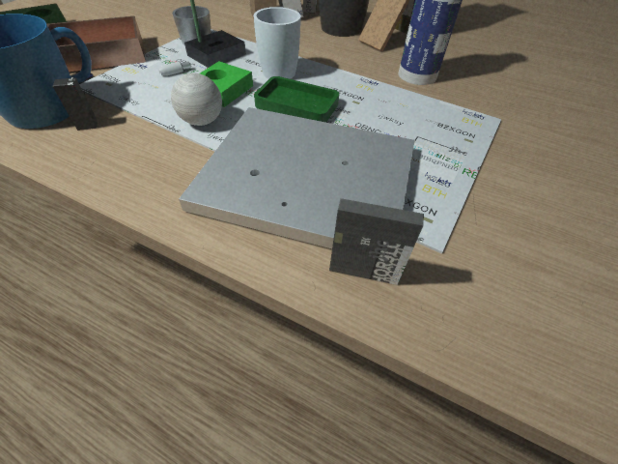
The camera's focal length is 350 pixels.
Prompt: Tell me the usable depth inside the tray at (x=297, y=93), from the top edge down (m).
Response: 0.01

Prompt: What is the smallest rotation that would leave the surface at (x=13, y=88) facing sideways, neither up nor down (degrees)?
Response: 3

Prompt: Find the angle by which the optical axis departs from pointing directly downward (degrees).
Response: 39

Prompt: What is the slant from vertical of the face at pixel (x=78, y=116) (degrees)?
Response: 0

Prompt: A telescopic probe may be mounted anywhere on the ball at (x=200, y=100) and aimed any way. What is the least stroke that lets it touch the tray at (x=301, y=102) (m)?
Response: 0.04

